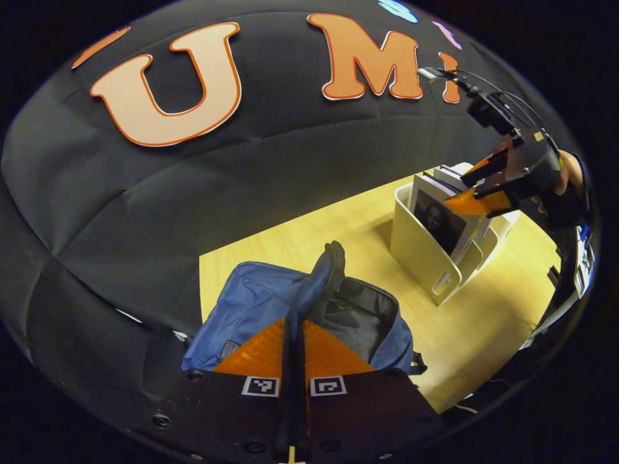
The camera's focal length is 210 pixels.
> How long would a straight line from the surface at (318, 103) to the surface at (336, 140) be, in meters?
about 0.135 m
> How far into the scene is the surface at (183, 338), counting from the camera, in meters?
about 0.588 m
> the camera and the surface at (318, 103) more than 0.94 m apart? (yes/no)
no
